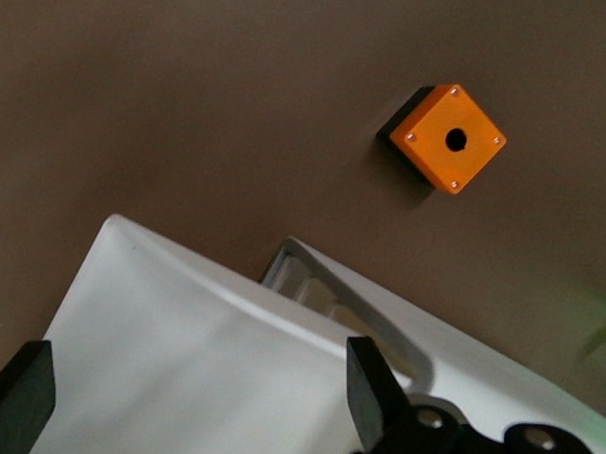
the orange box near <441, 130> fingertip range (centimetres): 36.9
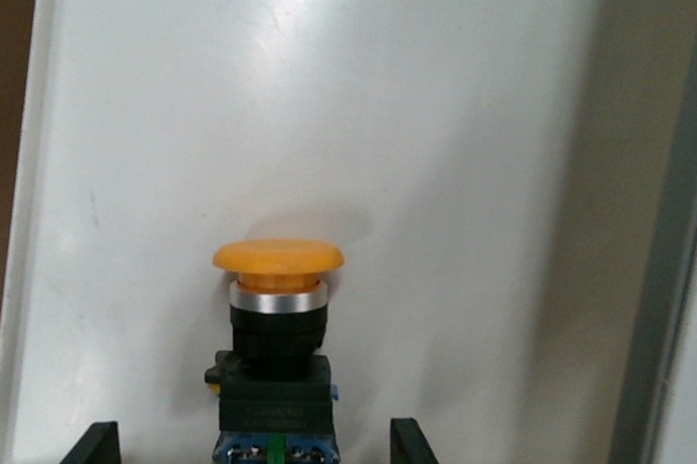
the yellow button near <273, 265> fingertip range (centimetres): 5.6
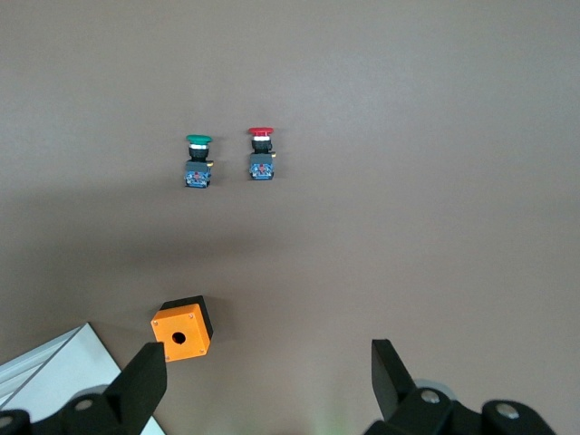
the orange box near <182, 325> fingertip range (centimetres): 43.7
